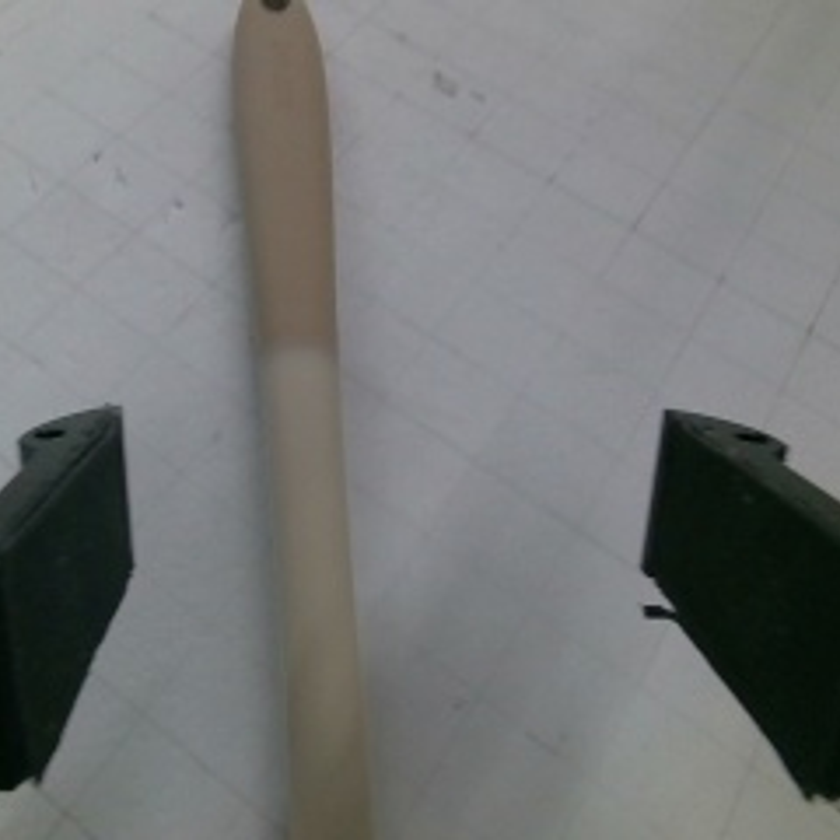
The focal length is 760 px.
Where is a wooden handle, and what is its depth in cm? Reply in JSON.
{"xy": [274, 43], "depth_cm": 19.8}
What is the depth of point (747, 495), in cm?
8.2
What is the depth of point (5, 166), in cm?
18.6
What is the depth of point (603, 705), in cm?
14.2
